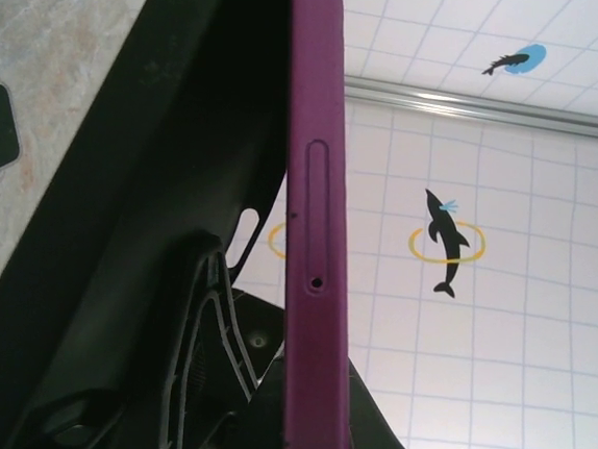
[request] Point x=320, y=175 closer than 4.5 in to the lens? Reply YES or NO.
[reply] YES.
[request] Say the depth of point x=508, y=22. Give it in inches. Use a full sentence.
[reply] The estimated depth of point x=508, y=22 from the camera is 22.5 in.
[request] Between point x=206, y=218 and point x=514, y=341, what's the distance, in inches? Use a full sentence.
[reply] A string stretched from point x=206, y=218 to point x=514, y=341 would measure 28.4 in.
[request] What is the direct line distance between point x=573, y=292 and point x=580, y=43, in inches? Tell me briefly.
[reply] Straight-line distance, point x=573, y=292 to point x=580, y=43: 16.0 in.
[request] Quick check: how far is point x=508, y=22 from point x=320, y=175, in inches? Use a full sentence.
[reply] The vector from point x=508, y=22 to point x=320, y=175 has a length of 25.4 in.
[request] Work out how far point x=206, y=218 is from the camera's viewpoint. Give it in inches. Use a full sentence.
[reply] From the look of it, point x=206, y=218 is 3.9 in from the camera.
